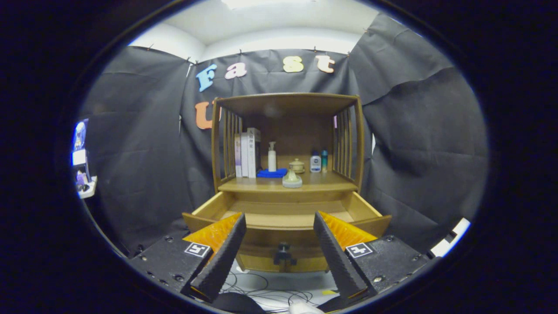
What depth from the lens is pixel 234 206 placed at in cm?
54.2

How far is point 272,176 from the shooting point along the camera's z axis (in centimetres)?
66.7

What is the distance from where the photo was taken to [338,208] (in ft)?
1.611

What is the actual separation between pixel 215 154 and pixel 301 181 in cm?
33.9

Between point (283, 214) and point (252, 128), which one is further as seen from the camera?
point (252, 128)

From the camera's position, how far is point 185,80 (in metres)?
0.955

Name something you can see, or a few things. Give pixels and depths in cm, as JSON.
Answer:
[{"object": "wooden cabinet", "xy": [285, 103], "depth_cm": 54.7}, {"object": "small lidded pot", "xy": [296, 167], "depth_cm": 73.2}]

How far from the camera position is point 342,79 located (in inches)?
40.01

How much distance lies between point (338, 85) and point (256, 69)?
812 mm

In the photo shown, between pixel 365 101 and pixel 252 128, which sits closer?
pixel 252 128

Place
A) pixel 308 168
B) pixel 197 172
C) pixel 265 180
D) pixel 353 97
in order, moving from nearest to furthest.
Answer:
pixel 353 97
pixel 265 180
pixel 308 168
pixel 197 172

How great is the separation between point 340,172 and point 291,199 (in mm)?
295

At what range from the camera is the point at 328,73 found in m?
1.047

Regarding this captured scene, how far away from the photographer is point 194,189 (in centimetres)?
109.9

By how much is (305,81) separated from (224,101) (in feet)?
3.054

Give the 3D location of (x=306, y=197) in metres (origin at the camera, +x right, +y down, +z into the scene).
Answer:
(0.096, 0.180, 0.555)

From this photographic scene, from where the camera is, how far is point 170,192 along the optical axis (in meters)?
0.857

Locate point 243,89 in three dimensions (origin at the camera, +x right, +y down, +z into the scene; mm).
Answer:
(-367, -733, 1101)
